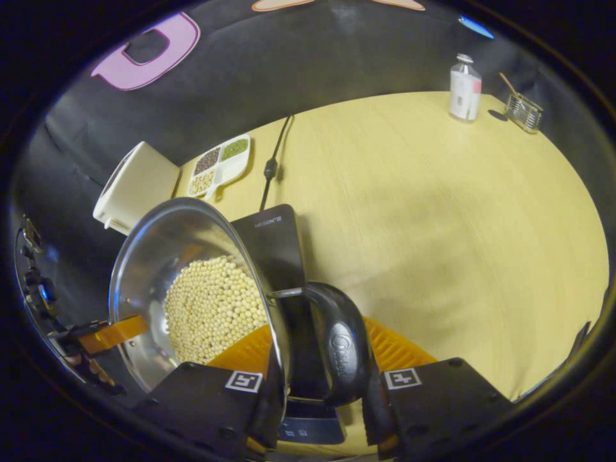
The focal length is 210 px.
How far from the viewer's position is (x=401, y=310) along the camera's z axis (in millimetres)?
187

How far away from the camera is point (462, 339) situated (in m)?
0.14

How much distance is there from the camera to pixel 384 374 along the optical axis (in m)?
0.06

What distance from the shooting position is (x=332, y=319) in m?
0.10

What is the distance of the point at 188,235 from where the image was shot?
0.662 feet

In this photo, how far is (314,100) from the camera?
388 mm

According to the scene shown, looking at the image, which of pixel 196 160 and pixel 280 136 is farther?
pixel 196 160

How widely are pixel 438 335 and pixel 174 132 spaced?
0.61 meters

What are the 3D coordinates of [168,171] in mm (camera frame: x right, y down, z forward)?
(-337, -163, 393)

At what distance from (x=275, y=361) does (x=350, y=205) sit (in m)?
0.23

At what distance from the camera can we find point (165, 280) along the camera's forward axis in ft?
0.73

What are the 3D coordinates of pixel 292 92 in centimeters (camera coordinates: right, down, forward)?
(-4.0, -34.6, 35.4)

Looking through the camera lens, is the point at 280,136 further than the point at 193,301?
Yes

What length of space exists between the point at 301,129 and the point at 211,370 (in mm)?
443

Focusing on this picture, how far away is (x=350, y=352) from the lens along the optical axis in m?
0.09

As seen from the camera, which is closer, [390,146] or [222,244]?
[222,244]

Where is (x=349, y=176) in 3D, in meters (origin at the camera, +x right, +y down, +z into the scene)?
(0.060, -0.092, 0.288)

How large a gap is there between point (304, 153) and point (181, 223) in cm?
24.7

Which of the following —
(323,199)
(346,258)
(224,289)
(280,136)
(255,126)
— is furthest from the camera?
(255,126)

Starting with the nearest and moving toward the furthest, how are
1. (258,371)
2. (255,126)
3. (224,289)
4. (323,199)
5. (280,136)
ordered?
(258,371) → (224,289) → (323,199) → (280,136) → (255,126)

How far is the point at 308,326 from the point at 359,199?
190 millimetres

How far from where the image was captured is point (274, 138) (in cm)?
39.4

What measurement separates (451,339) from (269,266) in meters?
0.21
